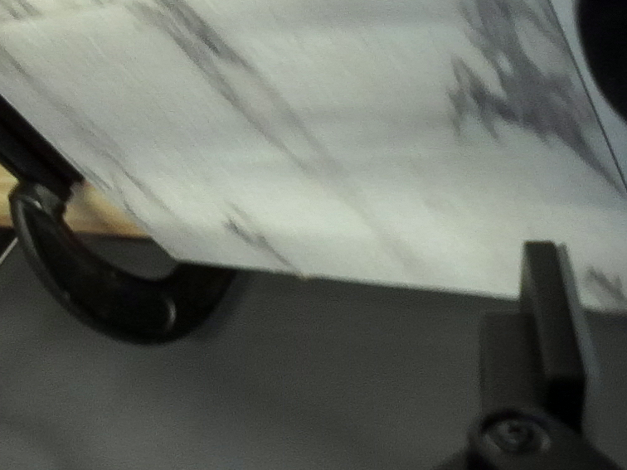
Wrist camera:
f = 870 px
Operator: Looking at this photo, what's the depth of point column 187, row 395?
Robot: ~504 millimeters
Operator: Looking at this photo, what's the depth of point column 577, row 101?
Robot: ~235 millimeters
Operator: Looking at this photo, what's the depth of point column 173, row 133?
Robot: ~360 millimeters
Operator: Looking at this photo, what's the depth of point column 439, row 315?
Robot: ~407 millimeters
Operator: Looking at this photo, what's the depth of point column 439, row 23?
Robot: ~238 millimeters
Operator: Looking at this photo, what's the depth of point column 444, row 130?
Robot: ~275 millimeters
